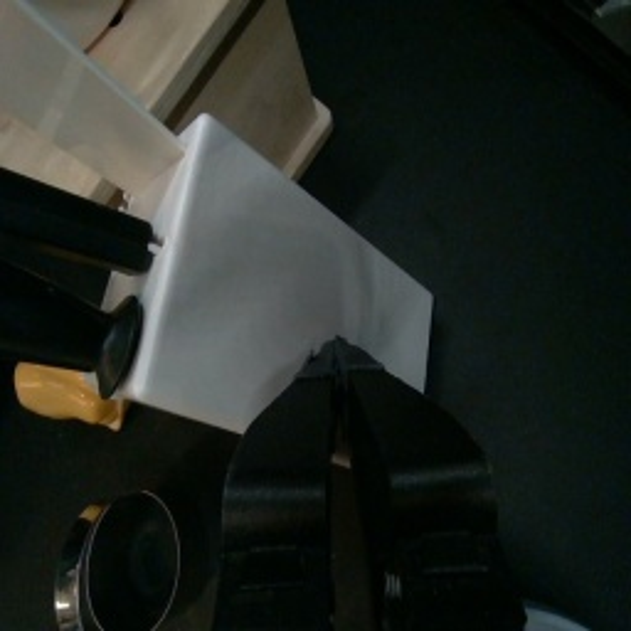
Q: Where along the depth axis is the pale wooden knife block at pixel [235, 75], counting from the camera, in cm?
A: 17.6 cm.
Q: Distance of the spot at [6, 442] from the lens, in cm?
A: It's roughly 24.7 cm from the lens.
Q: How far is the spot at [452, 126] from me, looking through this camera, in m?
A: Depth: 0.221 m.
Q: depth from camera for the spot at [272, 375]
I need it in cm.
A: Estimated at 12.1 cm.
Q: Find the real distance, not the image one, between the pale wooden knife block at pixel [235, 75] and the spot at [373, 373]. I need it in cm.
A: Roughly 12.6 cm in a straight line.
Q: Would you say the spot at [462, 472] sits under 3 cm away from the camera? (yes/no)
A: no
